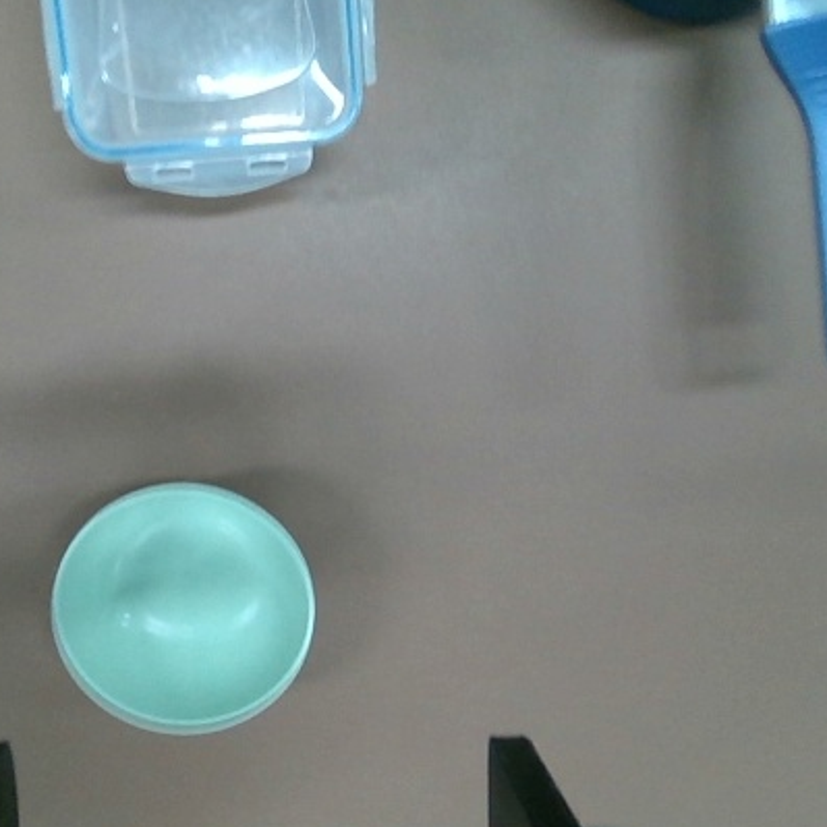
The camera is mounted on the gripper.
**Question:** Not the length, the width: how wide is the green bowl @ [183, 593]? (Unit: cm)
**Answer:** Roughly 14.1 centimetres

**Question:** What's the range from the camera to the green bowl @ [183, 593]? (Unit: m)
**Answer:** Roughly 0.454 metres

